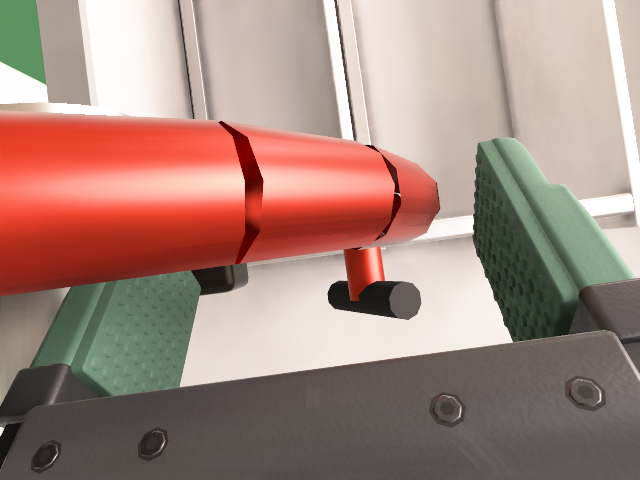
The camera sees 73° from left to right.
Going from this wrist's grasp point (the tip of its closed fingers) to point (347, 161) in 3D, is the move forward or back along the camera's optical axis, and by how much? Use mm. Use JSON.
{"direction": "back", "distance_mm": 58}

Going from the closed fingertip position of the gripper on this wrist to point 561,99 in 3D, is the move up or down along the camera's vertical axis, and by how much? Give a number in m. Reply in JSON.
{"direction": "up", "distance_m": 0.282}

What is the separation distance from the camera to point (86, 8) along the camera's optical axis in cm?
80.4

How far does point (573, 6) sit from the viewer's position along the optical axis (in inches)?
31.28

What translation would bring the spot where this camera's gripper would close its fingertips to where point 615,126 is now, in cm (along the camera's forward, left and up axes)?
(58.8, -48.9, 18.3)

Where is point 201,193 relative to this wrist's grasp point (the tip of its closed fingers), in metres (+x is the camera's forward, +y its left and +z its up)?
(-0.078, 0.014, 0.001)

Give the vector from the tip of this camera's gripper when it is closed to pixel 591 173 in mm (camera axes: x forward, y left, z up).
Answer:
(681, -507, 120)

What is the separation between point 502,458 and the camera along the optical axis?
54mm

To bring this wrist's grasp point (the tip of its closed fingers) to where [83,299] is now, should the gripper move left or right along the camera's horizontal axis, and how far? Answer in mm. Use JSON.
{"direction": "left", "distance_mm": 54}

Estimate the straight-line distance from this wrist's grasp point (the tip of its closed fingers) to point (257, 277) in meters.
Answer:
1.13

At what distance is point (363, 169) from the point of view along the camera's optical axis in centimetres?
7.6

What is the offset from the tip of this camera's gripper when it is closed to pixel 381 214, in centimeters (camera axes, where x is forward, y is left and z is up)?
(-5.2, -1.1, 0.0)

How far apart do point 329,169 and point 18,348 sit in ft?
0.37

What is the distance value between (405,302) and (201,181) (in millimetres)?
139

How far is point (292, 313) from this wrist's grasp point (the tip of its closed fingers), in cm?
112.2

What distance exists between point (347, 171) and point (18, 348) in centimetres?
11.4

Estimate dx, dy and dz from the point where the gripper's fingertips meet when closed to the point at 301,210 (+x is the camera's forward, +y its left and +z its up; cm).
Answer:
(-6.7, 0.3, 0.0)

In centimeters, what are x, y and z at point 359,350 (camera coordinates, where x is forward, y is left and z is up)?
(120.9, -11.0, -30.7)

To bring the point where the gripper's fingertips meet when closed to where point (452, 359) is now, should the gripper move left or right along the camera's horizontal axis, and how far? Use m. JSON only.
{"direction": "right", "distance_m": 0.020}

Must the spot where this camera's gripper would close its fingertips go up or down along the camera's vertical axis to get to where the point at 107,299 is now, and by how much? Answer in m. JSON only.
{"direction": "down", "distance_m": 0.018}
